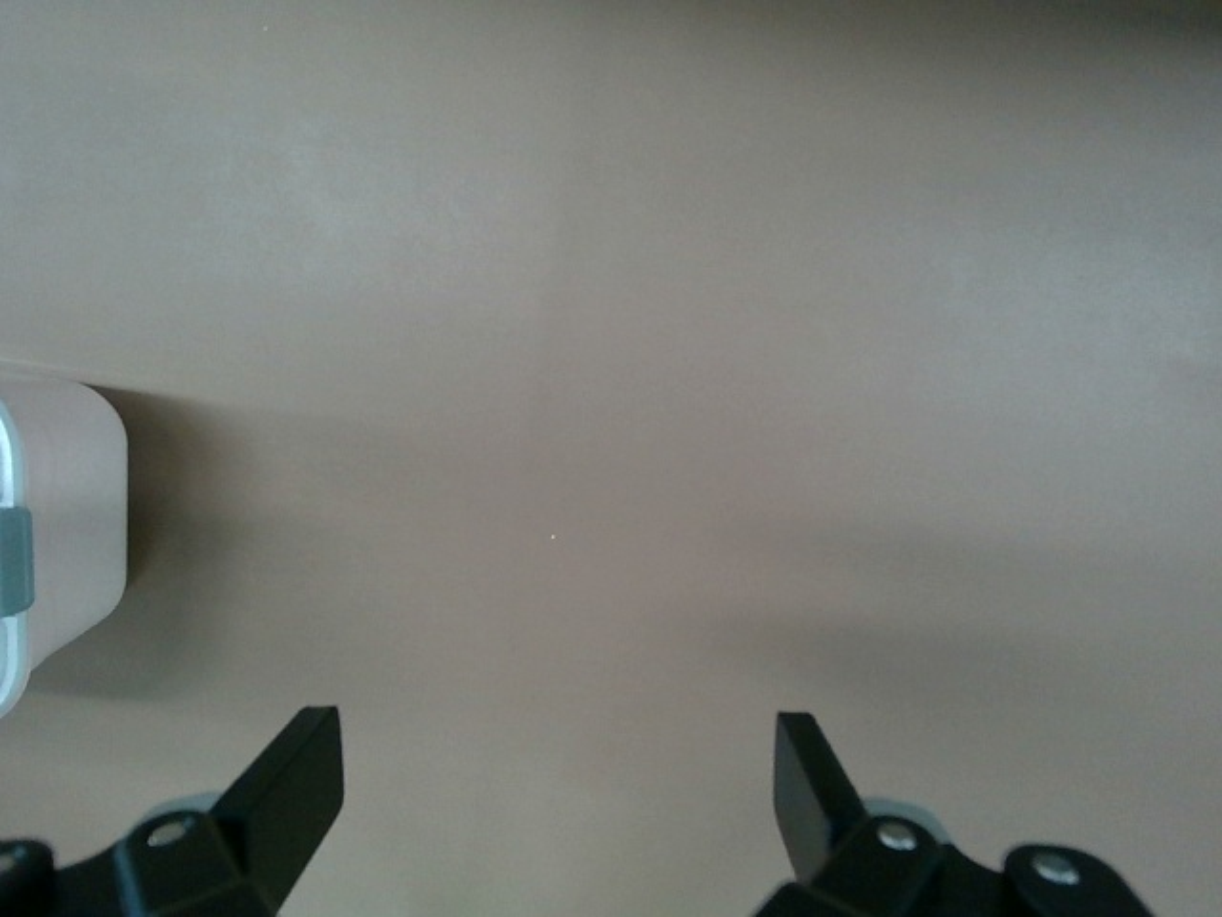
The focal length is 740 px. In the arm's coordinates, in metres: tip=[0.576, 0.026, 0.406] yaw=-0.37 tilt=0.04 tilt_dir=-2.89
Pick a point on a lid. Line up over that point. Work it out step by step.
Lid: pixel (14, 516)
Spot straight below the gripper: (614, 465)
Gap right in the image: about -0.346 m
Gap up in the image: about -0.007 m
Image right, in the arm's axes = (cos(yaw), sin(yaw)) = (cos(-0.37), sin(-0.37)) = (0.932, -0.362)
Image up, in the arm's axes = (-sin(yaw), cos(yaw)) = (0.362, 0.932)
Move = gap right * image right + gap up * image up = -0.346 * (0.932, -0.362) + (-0.007) * (0.362, 0.932) = (-0.325, 0.119) m
Target = tip + move = (0.576, 0.026) + (-0.325, 0.119) = (0.251, 0.145) m
Distance to move = sqrt((-0.325)^2 + 0.119^2) = 0.346 m
Already lined up (within 0.02 m)? 0.346 >= 0.02, so no
